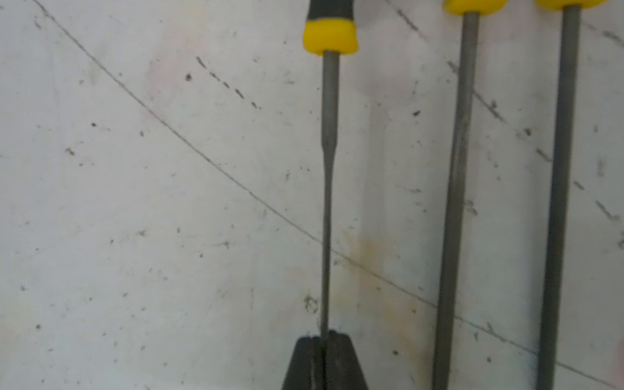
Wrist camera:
1. Estimate the distance from the camera to the point at (485, 32).
A. 14.3 centimeters B. 9.9 centimeters C. 20.8 centimeters D. 30.1 centimeters
B
2. what is distance of the point at (41, 5) to the camera
A. 10.7 centimeters B. 1.5 centimeters C. 2.9 centimeters D. 5.6 centimeters
A
3. Estimate depth: the point at (284, 57).
A. 27.3 centimeters B. 16.9 centimeters C. 6.5 centimeters D. 10.4 centimeters
D
4. how far away is the point at (595, 242) from the camera in this shot
A. 3.4 centimeters B. 6.0 centimeters C. 10.7 centimeters D. 18.9 centimeters
C
5. Please verify whether the lens is less than 21 centimeters from the point at (237, 311).
A. No B. Yes
B
6. how far the point at (237, 311) from the point at (5, 125)
A. 6.0 centimeters B. 8.6 centimeters
B
7. What's the camera's distance to the point at (5, 125)?
A. 2.8 centimeters B. 5.6 centimeters C. 23.3 centimeters D. 11.4 centimeters
D
8. Is the point at (101, 172) more than 8 centimeters from where the picture was taken?
A. Yes B. No
A
